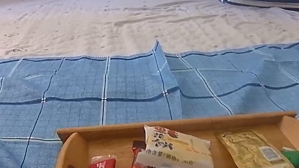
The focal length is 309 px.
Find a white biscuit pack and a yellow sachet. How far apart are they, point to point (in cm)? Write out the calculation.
White biscuit pack: at (177, 153), depth ≈ 33.5 cm
Yellow sachet: at (253, 153), depth ≈ 39.1 cm
Gap across the image ≈ 9.9 cm
Depth gap = 39.1 − 33.5 = 5.6 cm
Straight-line distance = √(gap across the image² + depth gap²) = √(9.9² + 5.6²) = 11.4 cm
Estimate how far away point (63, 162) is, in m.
0.326
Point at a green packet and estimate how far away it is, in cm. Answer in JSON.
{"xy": [298, 159], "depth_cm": 37.5}
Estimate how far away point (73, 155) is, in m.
0.355
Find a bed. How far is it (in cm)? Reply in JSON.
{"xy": [119, 28], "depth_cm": 91.5}
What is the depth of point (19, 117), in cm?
45.4
